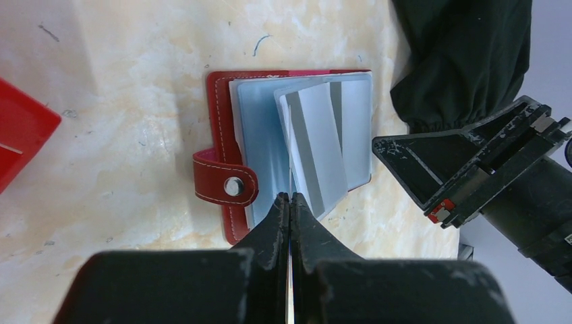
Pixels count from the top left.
depth to the surface at (375, 256) ... 32 centimetres
viewer distance to the surface at (167, 209) ... 16 centimetres
estimated depth of the surface at (435, 118) ... 31 centimetres
extra depth of the surface at (357, 230) over the surface at (261, 17) ... 11 centimetres
depth of the surface at (214, 132) ... 17 centimetres
Euclidean distance the surface at (357, 230) to the surface at (167, 209) ... 19 centimetres
